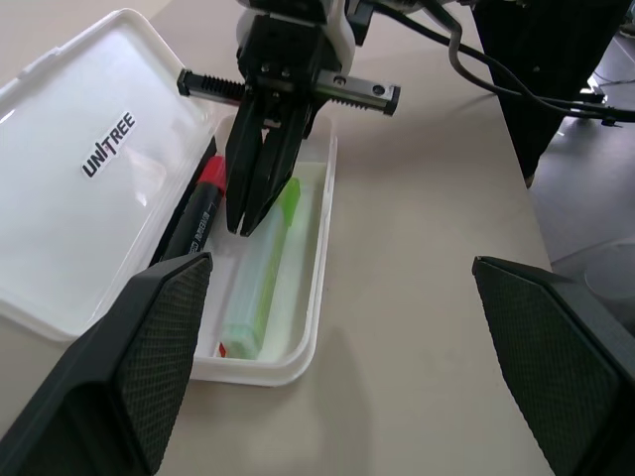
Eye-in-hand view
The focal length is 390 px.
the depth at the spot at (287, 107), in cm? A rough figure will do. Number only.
20
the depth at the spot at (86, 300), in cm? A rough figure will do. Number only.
18
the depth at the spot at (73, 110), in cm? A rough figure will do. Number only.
21
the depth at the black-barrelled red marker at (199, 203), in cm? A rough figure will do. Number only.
24
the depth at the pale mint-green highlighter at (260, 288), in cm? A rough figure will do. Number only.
20
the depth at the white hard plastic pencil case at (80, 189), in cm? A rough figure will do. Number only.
20
